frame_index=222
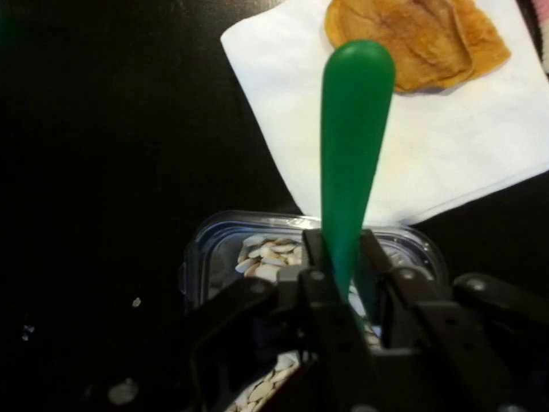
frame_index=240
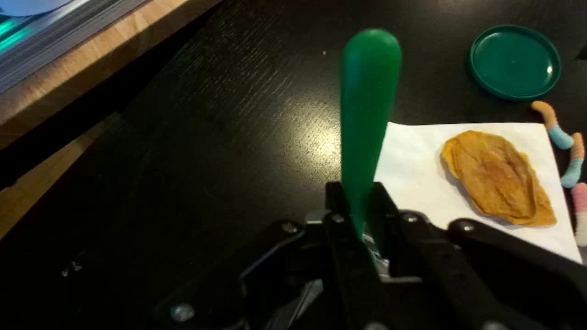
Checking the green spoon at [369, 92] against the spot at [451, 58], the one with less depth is the green spoon at [369, 92].
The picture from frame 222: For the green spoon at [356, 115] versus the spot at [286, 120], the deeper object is the spot at [286, 120].
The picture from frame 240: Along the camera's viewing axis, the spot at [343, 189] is 15.6 centimetres out.
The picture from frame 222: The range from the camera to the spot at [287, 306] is 12.1 centimetres.
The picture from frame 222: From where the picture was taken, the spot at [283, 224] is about 23.5 centimetres away.
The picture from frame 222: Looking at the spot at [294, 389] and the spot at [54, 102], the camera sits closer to the spot at [294, 389].
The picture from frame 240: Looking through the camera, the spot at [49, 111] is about 39.0 centimetres away.
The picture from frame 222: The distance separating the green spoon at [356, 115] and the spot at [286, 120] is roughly 17.1 centimetres.
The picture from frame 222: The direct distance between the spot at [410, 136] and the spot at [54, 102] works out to 26.8 centimetres.
